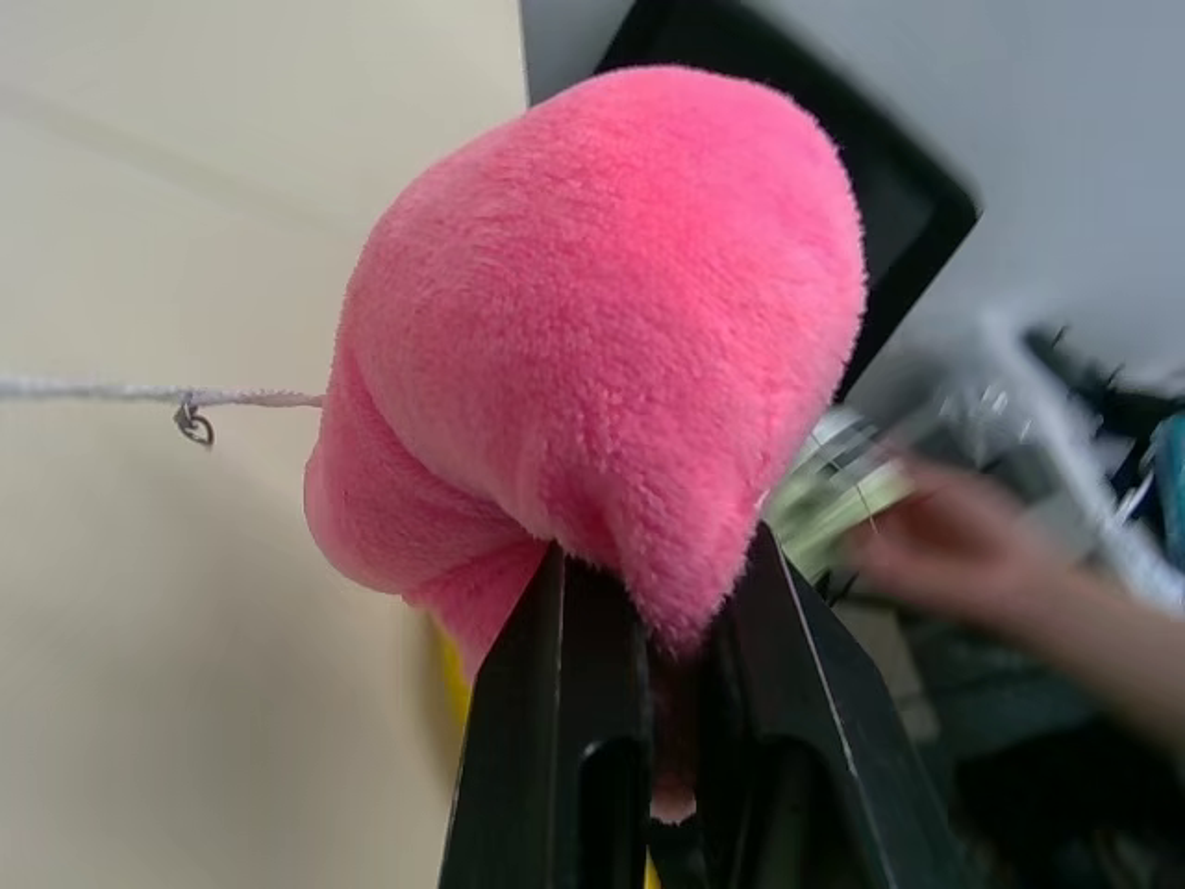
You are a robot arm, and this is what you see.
Operator: How long is the pink puff, measured along its longest visible side? No need to be exact.
Robot: 3 in
